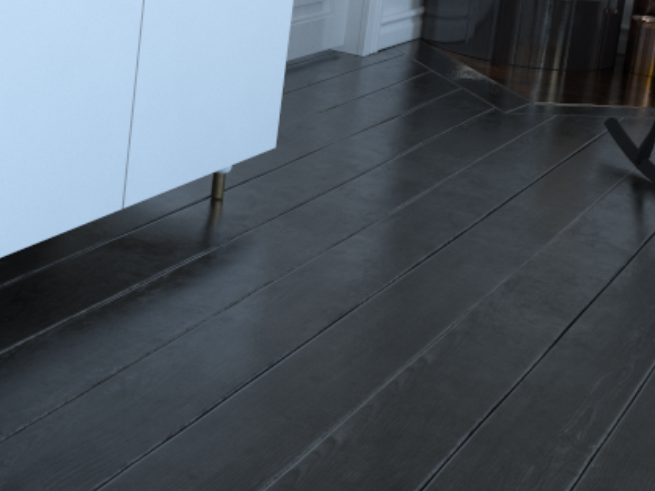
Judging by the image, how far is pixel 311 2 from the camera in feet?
14.6

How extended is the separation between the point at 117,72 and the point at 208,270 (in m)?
0.44

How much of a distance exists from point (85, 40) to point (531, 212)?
1.34 m

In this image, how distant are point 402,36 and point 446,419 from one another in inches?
121

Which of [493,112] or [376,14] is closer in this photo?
[493,112]

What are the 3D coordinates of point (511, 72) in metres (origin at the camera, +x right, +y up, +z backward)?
(0.64, 0.60, -4.80)

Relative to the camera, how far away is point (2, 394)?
2065 mm

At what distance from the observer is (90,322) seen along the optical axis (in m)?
2.34

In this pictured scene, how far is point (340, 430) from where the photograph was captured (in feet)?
6.86

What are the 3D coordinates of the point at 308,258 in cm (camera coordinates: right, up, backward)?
(-4, -2, -277)

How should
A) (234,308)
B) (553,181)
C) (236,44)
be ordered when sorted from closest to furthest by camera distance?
(234,308)
(236,44)
(553,181)

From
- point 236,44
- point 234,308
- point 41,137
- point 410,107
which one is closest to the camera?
point 41,137

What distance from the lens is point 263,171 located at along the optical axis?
3291 mm

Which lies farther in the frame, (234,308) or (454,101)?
(454,101)

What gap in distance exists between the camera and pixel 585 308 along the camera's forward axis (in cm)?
271

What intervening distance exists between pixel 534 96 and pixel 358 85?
0.60 m

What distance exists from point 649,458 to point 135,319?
33.8 inches

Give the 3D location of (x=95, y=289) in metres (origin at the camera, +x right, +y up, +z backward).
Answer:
(-0.41, -0.07, -2.48)

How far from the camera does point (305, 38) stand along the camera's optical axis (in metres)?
4.49

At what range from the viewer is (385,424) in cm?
213

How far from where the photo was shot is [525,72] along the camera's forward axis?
483cm

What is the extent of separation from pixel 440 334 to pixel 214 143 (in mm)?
632

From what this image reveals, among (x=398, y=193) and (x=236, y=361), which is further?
(x=398, y=193)
